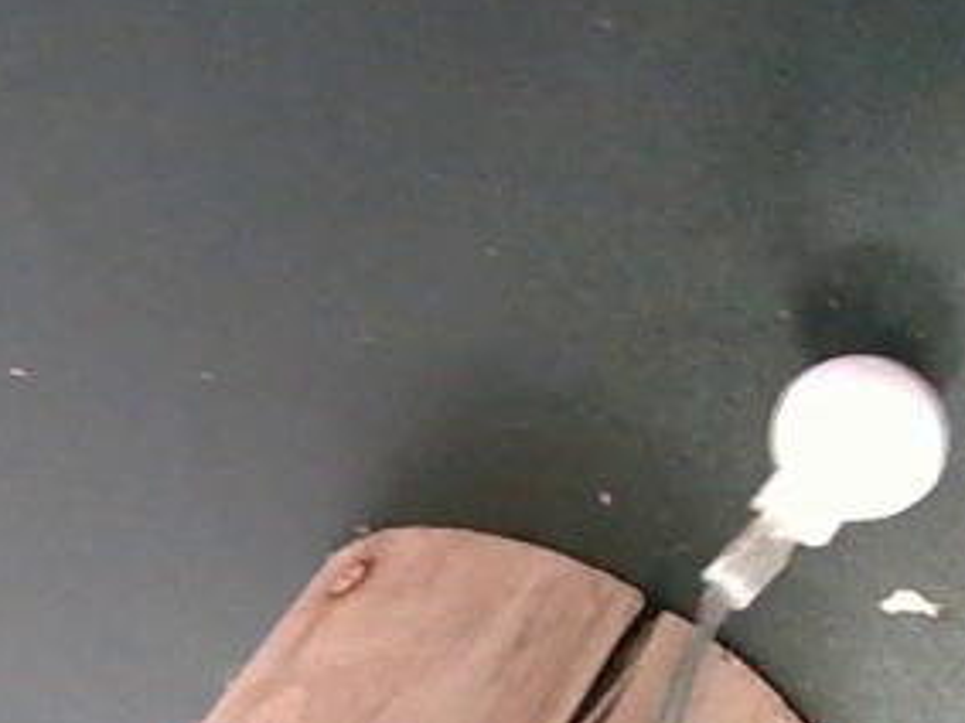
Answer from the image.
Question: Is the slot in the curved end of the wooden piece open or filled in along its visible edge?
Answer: Open

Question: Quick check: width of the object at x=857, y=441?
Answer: 0.019m

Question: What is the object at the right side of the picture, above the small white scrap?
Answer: It is a bright white, round object with a short neck attached to a thin, greyish stem.

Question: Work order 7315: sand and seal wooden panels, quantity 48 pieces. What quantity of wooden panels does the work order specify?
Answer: 48 pieces

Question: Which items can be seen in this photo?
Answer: White round-ended object, wooden piece, dark surface, small pale scraps

